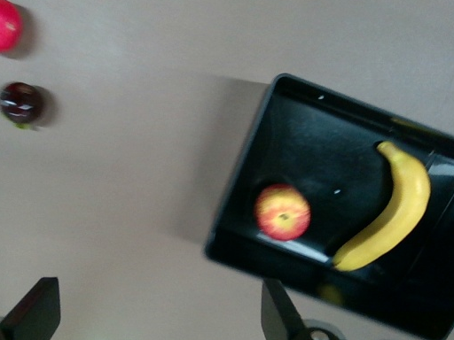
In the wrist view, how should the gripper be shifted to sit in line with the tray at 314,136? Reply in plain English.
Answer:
That's 0.195m right and 0.077m up.
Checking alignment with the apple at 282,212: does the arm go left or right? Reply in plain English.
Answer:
Right, I think.
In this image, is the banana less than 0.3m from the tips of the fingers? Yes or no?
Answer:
No
